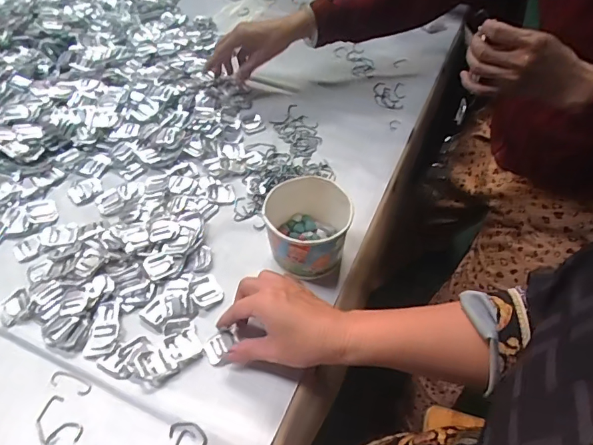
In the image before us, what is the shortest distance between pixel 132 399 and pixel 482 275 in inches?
22.38

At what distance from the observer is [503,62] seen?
50.9 centimetres

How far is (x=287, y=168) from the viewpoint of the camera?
0.58 metres

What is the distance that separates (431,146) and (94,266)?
48.9 centimetres

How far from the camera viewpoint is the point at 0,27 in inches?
29.42

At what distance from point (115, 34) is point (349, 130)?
43.1 centimetres

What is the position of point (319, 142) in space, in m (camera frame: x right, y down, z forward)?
(0.034, -0.114, 0.642)

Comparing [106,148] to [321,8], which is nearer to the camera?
[106,148]

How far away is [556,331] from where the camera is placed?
212 millimetres

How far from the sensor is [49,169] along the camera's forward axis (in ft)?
1.95

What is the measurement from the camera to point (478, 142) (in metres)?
0.84

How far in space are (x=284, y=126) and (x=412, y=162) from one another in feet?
0.65

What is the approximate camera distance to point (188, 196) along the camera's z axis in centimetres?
55.9

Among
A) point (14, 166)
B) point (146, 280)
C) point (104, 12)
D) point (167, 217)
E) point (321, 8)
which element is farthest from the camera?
point (104, 12)

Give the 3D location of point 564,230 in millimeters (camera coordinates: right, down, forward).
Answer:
(404, 12, 663)

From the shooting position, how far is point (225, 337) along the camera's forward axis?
443mm

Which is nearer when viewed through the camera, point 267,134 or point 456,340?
point 456,340

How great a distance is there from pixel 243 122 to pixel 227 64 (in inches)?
5.17

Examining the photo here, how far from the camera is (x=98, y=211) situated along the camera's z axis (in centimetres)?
55.3

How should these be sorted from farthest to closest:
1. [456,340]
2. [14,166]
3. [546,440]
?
[14,166], [456,340], [546,440]

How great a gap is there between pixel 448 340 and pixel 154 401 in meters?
0.26

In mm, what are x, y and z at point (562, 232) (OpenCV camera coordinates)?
(402, 16, 666)

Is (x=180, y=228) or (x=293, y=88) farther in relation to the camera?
(x=293, y=88)
